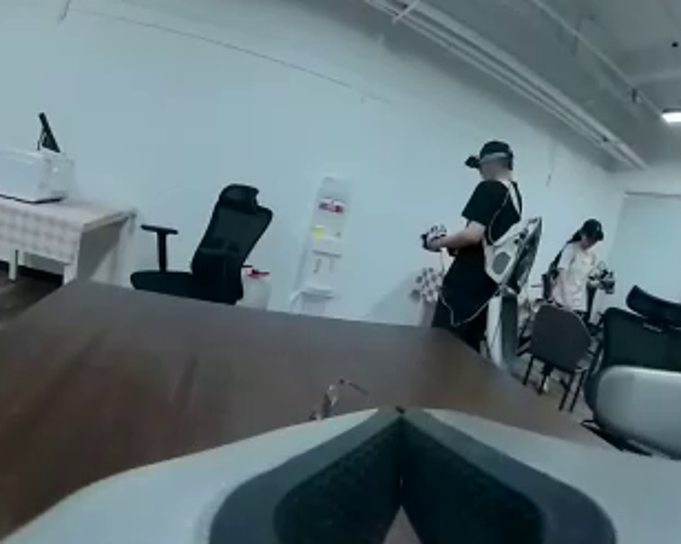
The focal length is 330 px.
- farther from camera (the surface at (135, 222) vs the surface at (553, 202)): the surface at (553, 202)
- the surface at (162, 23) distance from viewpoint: 2.0 m
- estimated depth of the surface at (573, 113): 2.7 m
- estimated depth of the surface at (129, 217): 2.3 m
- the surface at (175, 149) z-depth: 2.3 m
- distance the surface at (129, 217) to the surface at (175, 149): 0.6 m
